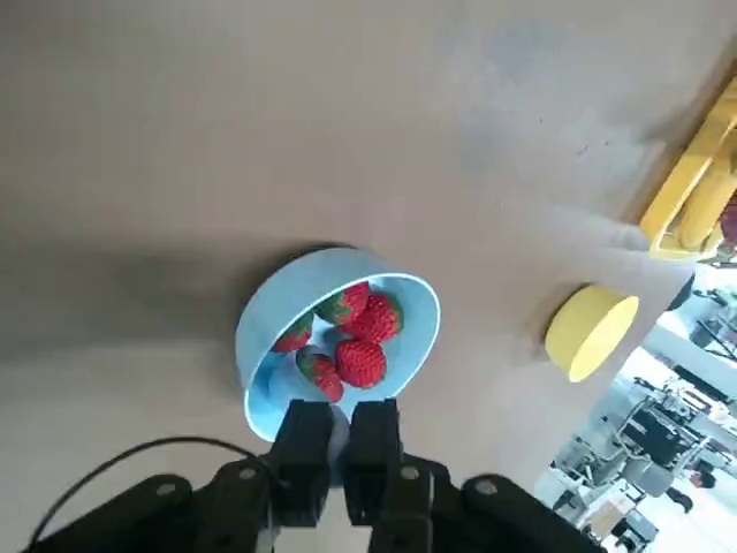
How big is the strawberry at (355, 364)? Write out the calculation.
Actual span ≈ 2.8 cm
Opposite edges: (336, 364), (385, 364)
Apparent span = 385 - 336 = 49 px
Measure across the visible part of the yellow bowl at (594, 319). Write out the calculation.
Actual span ≈ 10.0 cm
Opposite edges: (557, 363), (618, 292)
Apparent span = √((618 - 557)² + (363 - 292)²) = 94 px
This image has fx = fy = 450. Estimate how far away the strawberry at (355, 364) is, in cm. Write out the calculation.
Depth = focal length · actual span / apparent span = 450 · 2.8 / 49 = 25.7 cm
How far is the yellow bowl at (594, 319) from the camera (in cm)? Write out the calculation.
Depth = focal length · actual span / apparent span = 450 · 10.0 / 94 = 47.9 cm
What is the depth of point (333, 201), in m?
0.233
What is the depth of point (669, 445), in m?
4.958
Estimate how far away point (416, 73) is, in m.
0.221
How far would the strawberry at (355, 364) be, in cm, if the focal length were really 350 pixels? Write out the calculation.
Depth = focal length · actual span / apparent span = 350 · 2.8 / 49 = 20.0 cm
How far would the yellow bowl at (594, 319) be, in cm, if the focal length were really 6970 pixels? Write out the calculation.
Depth = focal length · actual span / apparent span = 6970 · 10.0 / 94 = 741.5 cm
